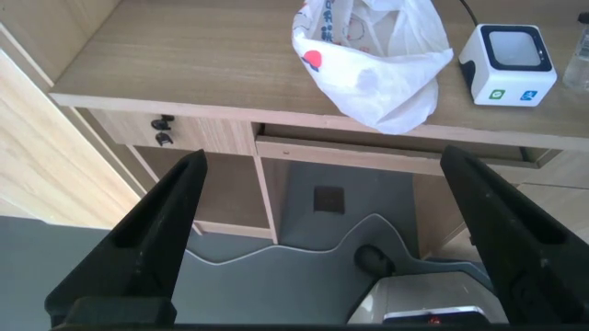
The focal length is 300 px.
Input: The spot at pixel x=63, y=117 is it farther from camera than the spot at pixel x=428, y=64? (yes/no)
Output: yes
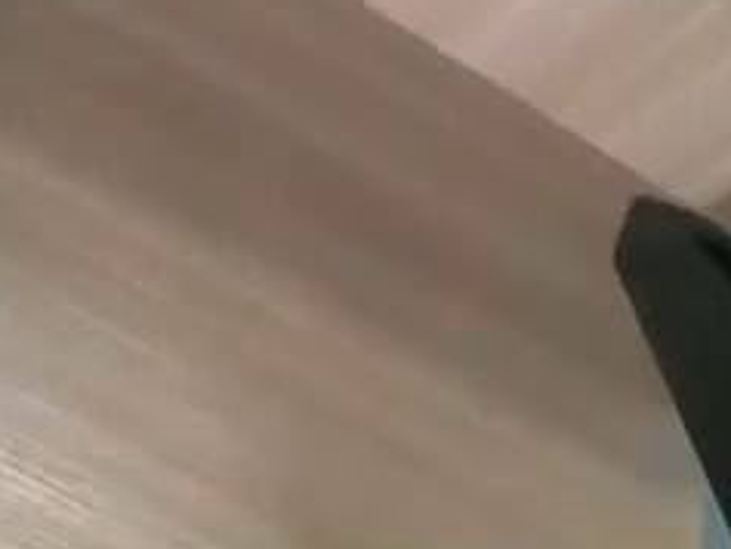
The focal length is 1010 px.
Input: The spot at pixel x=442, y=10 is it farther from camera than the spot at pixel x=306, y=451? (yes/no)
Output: yes
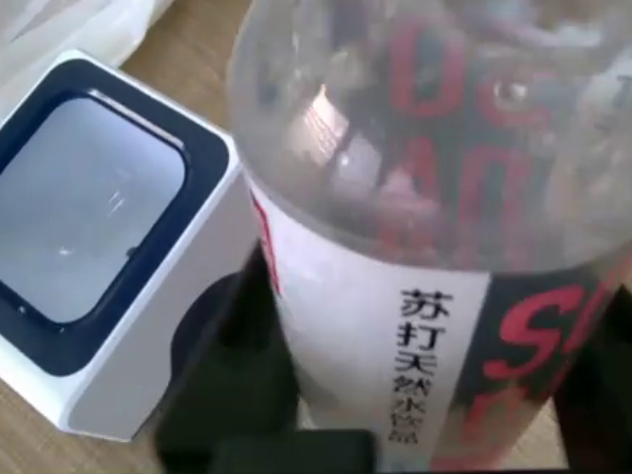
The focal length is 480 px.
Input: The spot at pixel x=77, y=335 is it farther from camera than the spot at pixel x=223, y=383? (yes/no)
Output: yes
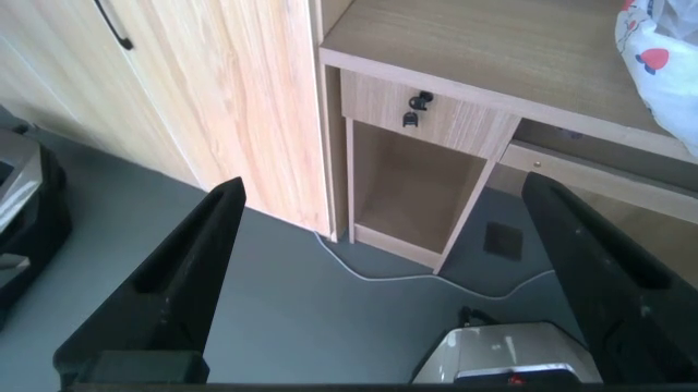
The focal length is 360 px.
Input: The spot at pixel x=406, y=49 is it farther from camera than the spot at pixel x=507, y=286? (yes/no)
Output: no
